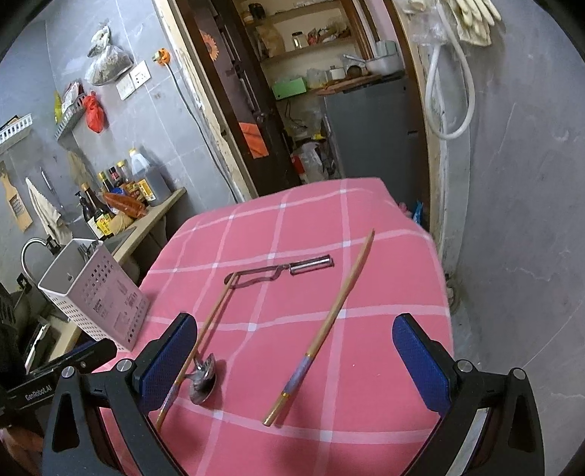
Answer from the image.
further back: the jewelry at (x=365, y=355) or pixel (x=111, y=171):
can't see any jewelry
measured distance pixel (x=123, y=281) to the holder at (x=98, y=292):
0.056 m
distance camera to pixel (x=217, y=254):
0.369 m
